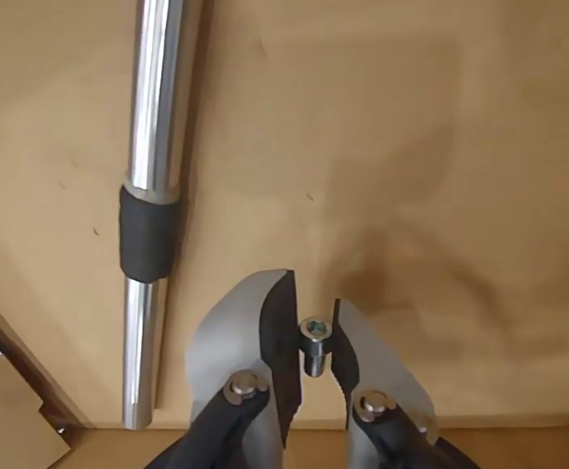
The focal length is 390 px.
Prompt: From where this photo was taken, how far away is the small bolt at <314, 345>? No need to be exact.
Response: Close to 11 centimeters.

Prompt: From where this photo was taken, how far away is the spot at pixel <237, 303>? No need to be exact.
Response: Close to 11 centimeters.

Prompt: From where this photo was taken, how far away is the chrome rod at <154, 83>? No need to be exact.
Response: Close to 11 centimeters.

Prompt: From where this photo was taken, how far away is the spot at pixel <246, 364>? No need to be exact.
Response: Close to 10 centimeters.

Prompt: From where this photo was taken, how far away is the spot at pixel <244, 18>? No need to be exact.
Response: Close to 11 centimeters.

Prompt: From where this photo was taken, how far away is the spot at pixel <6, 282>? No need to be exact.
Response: Close to 18 centimeters.

